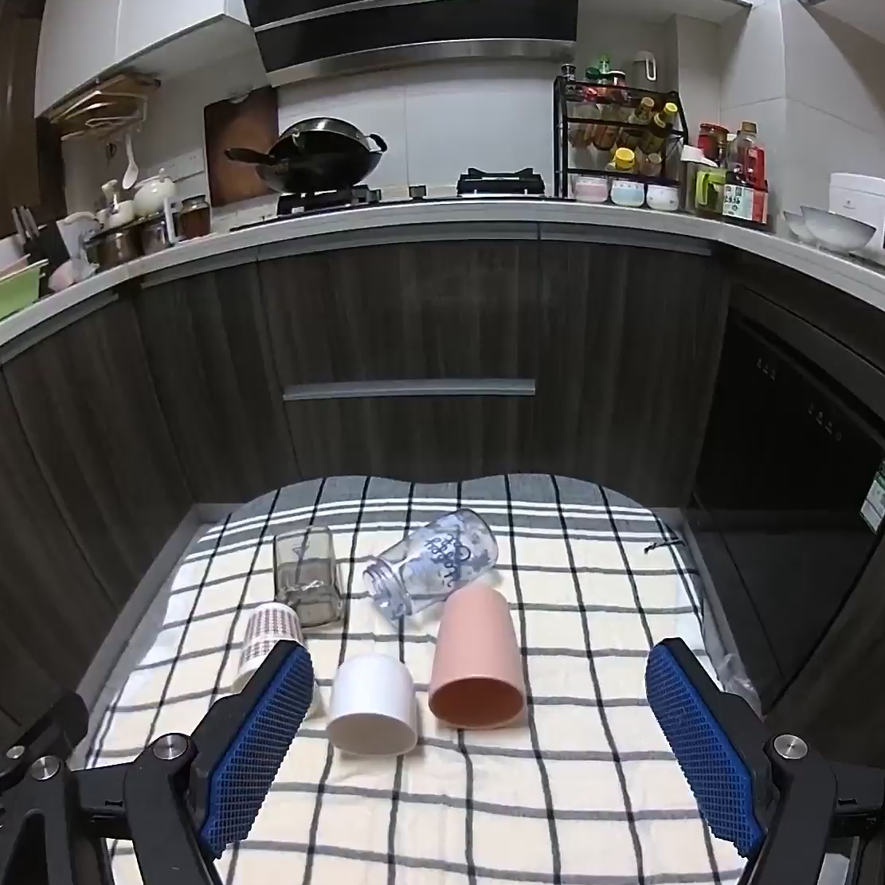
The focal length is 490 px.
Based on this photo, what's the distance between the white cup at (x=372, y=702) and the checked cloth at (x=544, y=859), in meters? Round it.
0.17
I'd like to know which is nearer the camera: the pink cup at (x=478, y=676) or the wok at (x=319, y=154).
pink cup
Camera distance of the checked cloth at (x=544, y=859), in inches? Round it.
11
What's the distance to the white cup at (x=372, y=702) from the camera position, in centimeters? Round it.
33
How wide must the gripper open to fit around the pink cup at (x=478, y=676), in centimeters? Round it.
7
